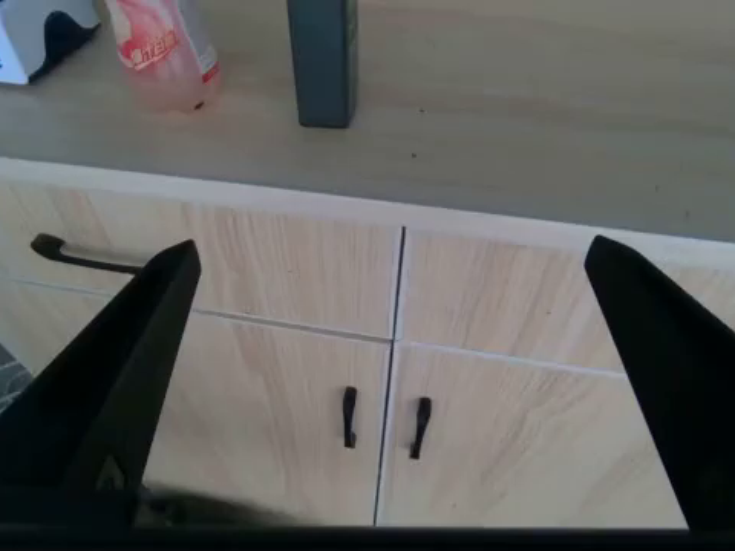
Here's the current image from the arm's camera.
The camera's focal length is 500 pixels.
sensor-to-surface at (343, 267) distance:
37 centimeters
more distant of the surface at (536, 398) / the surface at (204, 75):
the surface at (536, 398)
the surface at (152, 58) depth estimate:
34 centimeters
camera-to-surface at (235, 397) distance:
56 centimeters
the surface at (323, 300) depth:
40 centimeters
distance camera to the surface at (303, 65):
32 centimeters
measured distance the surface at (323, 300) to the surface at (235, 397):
23 centimeters
